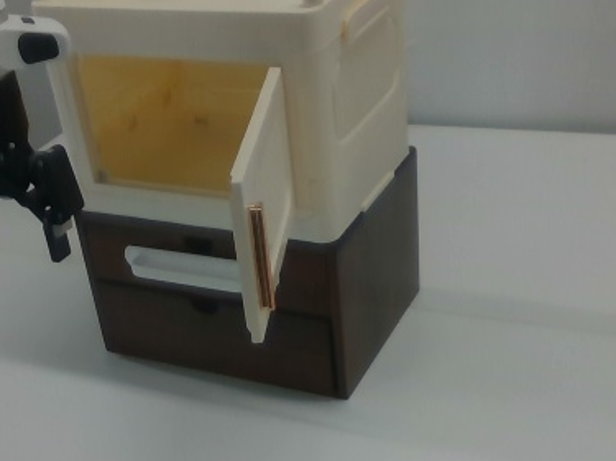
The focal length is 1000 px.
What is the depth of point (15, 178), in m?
0.861
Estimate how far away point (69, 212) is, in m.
0.860
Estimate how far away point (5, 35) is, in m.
0.799
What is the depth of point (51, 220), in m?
0.867
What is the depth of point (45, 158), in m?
0.835
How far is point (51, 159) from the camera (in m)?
0.839
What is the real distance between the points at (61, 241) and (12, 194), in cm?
5.9
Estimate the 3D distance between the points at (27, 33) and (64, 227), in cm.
16.9
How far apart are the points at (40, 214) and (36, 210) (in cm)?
0.4
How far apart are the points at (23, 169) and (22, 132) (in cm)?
3.2
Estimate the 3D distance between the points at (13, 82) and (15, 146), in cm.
5.3
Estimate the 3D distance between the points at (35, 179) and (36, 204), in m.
0.031
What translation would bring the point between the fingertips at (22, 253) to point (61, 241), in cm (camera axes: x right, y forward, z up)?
4.3, -4.1, 0.7
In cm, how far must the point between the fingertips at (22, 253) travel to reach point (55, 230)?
6.1
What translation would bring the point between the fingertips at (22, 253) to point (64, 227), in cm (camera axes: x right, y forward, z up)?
4.6, -3.8, 2.0
